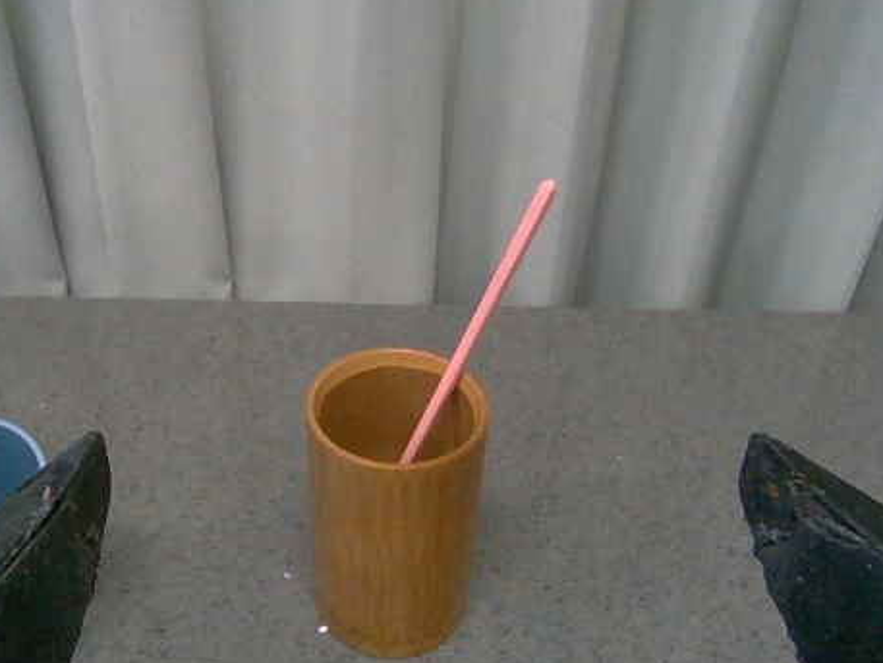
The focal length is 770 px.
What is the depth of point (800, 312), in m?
0.644
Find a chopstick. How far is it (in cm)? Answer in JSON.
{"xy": [485, 314], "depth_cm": 34.8}
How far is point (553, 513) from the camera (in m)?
0.453
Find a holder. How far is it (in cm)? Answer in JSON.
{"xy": [398, 513], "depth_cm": 31.9}
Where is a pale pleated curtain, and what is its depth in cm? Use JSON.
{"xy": [310, 39], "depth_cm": 54.7}
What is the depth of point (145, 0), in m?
0.517
